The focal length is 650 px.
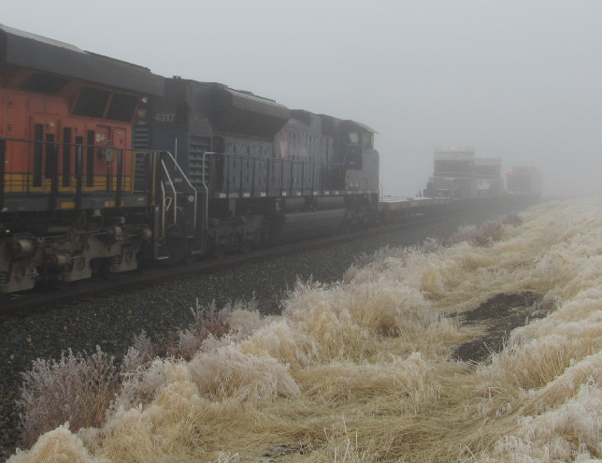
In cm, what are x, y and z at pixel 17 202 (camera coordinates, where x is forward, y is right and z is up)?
(852, -383, 38)

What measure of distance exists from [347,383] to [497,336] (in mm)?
2195

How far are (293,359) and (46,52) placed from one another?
5.97 meters

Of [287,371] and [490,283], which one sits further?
[490,283]

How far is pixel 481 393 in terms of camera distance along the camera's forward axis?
16.9 feet

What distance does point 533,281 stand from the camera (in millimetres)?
10465

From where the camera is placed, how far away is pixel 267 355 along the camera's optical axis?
5.98m

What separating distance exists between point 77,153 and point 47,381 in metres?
5.19

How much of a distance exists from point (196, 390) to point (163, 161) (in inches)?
290

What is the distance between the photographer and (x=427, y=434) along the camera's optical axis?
448cm

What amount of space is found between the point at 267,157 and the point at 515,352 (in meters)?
12.3

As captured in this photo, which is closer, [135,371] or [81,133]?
[135,371]

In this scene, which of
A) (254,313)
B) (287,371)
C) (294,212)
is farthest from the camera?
(294,212)

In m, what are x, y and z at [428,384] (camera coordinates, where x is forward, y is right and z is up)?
(5.42, 1.01, -1.22)

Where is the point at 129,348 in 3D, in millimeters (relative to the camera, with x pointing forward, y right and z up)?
(6906, -1824, -1235)

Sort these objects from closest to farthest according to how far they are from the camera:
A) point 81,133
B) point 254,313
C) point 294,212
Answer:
point 254,313
point 81,133
point 294,212

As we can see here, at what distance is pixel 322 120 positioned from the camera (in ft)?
72.8

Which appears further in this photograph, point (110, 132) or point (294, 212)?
point (294, 212)

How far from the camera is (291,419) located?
5.01 meters

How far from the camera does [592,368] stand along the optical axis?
4.45 meters

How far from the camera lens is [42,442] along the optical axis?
13.1 feet

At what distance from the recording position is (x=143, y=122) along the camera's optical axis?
13.0 m

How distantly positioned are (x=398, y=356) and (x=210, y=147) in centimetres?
947
